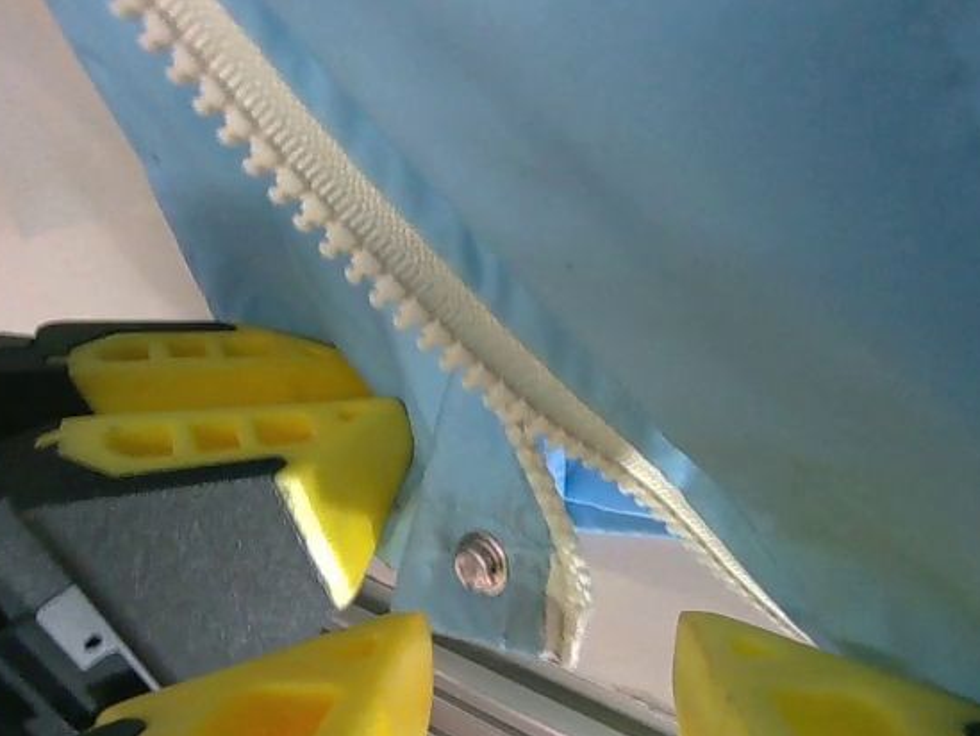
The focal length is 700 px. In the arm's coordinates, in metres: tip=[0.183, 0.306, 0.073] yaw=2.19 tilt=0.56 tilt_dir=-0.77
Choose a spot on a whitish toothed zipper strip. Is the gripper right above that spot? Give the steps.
Whitish toothed zipper strip: at (509, 395)
Spot straight below the gripper: (599, 587)
Offset right in the picture ≈ -0.019 m
Offset up in the picture ≈ 0.023 m
Picture right, in the arm's axes = (cos(yaw), sin(yaw)) = (cos(2.19), sin(2.19)) = (-0.580, 0.814)
Picture up, in the arm's axes = (-sin(yaw), cos(yaw)) = (-0.814, -0.580)
Move = offset right · picture right + offset up · picture up = -0.019 · (-0.580, 0.814) + 0.023 · (-0.814, -0.580) = (-0.008, -0.029) m
Goal = tip + move = (0.183, 0.306) + (-0.008, -0.029) = (0.175, 0.277) m
Length of the move = √((-0.008)² + (-0.029)²) = 0.030 m
Lined up (within 0.02 m)? 0.030 ≥ 0.02, so no
